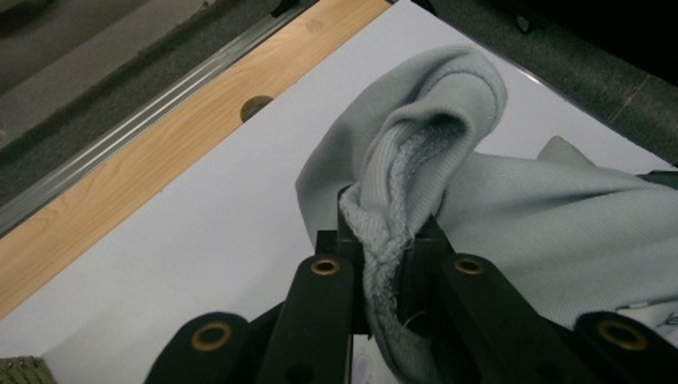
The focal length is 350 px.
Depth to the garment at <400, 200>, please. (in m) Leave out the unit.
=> 0.087
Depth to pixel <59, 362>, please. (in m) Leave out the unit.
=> 0.317
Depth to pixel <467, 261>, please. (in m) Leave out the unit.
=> 0.075
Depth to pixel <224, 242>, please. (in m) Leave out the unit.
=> 0.354
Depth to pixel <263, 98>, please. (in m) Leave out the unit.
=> 0.448
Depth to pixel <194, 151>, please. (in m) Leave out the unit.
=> 0.421
